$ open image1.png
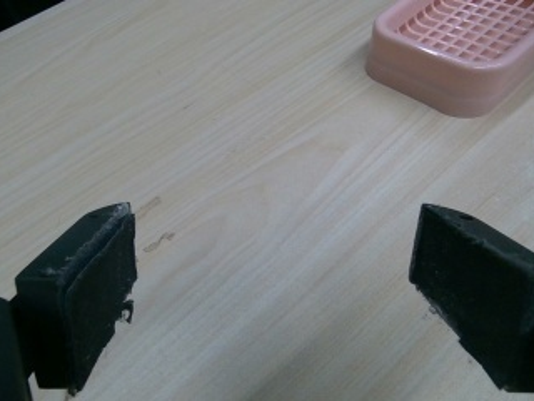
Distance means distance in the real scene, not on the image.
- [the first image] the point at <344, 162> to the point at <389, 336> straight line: 98 mm
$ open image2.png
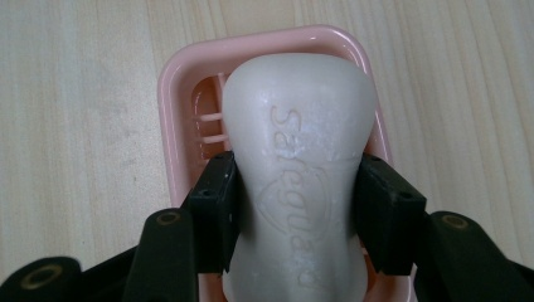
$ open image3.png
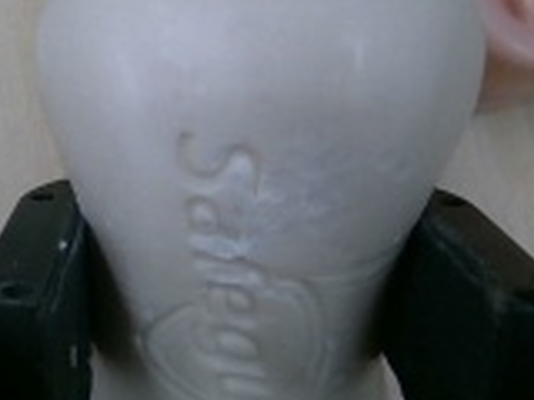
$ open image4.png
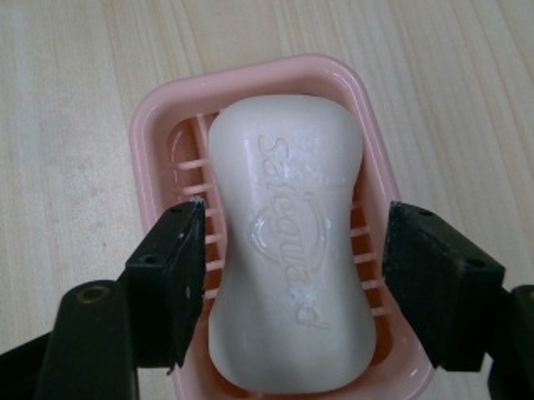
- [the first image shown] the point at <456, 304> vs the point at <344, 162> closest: the point at <456, 304>
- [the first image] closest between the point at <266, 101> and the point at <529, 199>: the point at <529, 199>
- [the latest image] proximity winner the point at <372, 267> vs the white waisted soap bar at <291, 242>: the white waisted soap bar at <291, 242>
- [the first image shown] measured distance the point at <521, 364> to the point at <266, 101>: 210 mm
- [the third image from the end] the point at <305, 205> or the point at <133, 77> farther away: the point at <133, 77>
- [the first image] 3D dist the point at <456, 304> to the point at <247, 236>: 122 mm
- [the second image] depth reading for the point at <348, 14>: 141 mm
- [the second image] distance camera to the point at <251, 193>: 78 mm
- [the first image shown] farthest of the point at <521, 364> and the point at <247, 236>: the point at <247, 236>
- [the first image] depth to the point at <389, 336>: 162 mm
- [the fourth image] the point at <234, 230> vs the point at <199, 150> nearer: the point at <234, 230>
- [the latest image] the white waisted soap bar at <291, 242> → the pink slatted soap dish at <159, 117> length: 63 mm
